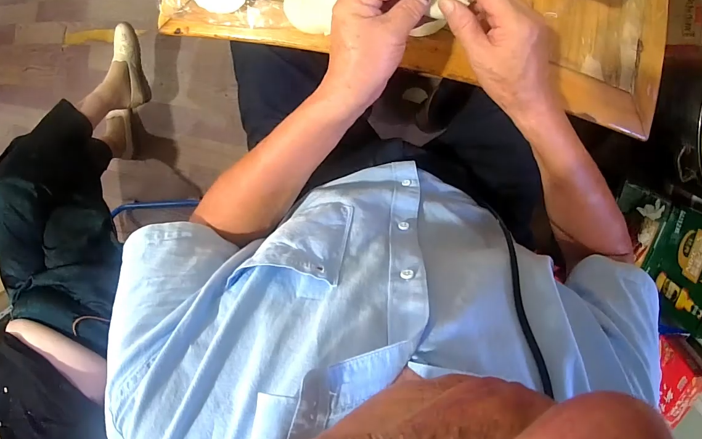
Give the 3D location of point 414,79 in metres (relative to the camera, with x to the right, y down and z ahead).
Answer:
(0.182, -0.391, 1.009)

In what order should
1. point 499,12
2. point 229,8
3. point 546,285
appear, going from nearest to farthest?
point 499,12
point 546,285
point 229,8

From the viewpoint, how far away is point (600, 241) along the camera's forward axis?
33.6 centimetres

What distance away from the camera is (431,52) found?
38.5 cm

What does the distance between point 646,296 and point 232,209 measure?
1.445 ft

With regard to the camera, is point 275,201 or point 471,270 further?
point 275,201

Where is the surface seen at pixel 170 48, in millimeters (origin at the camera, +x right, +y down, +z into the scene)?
(-566, -530, 1009)

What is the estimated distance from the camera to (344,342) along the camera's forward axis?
223 mm

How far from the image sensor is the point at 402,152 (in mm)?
505

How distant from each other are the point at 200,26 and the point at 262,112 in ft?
0.514

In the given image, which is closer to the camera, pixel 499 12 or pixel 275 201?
pixel 499 12

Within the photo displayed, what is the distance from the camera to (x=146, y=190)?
3.978 feet

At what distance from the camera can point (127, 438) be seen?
17.2cm

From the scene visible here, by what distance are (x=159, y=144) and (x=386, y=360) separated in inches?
47.18

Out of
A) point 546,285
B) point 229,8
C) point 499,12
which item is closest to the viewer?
point 499,12

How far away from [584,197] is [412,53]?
0.791 ft

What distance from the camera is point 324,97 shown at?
0.994 ft

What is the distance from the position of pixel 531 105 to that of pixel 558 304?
0.164 meters

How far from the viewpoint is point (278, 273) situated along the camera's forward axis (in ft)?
0.915

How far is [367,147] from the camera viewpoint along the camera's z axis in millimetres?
517

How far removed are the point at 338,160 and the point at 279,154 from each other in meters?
0.176

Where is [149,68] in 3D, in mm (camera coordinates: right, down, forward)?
(-673, -495, 1061)
